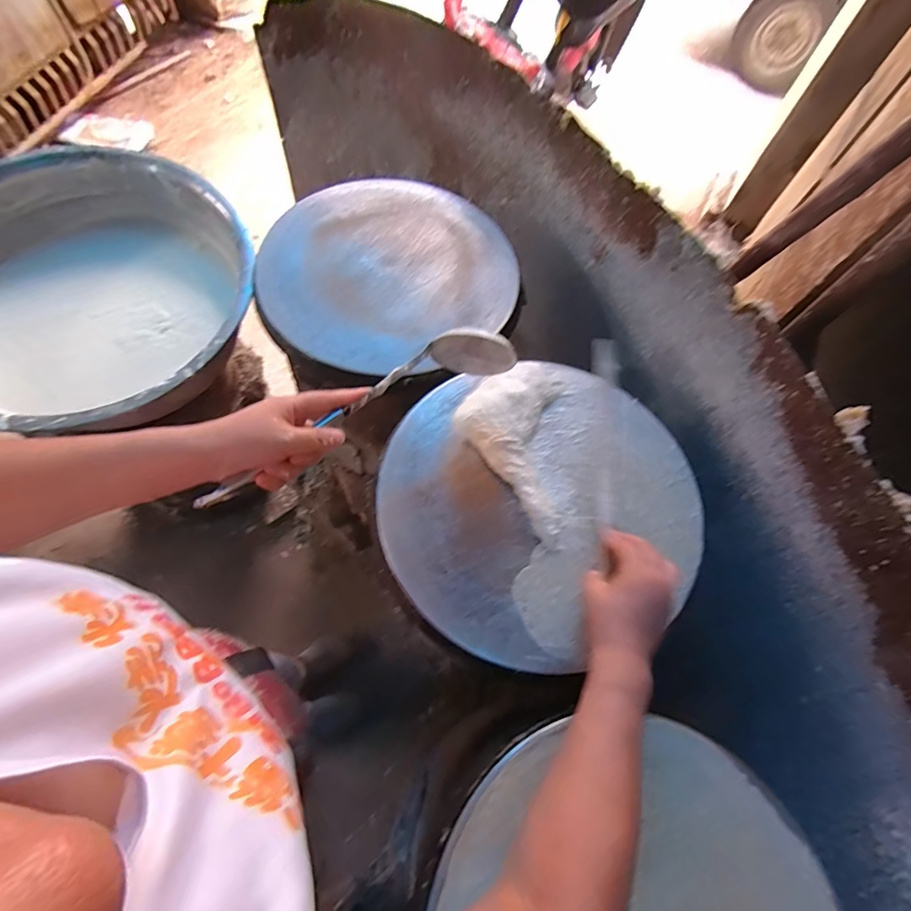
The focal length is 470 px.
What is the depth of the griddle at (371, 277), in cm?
69.5
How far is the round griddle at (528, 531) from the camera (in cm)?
54.3
